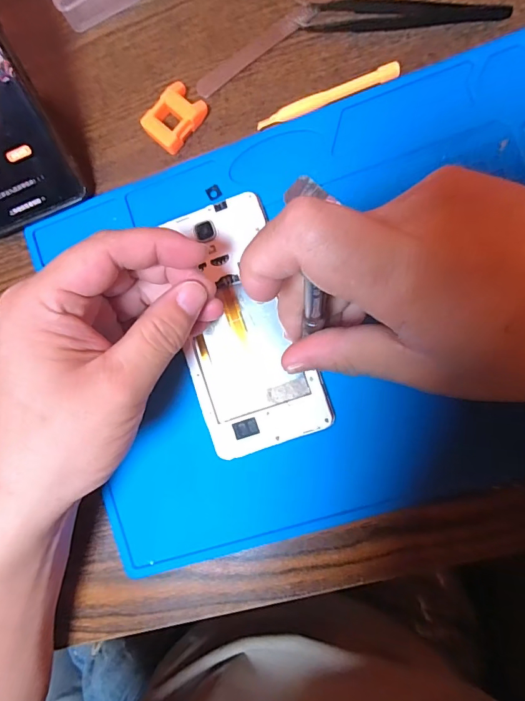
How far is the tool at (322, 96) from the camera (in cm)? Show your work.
Edges: (257, 126), (401, 67)
Actual size across the line of sight ~ 9.0 cm
Size in pixels = sqrt((401 - 257)**2 + (126 - 67)**2) = 156 px
Focal length ~ 430 px
Depth = focal length * actual size / size in pixels = 430 * 9.0 / 156 = 24.8 cm
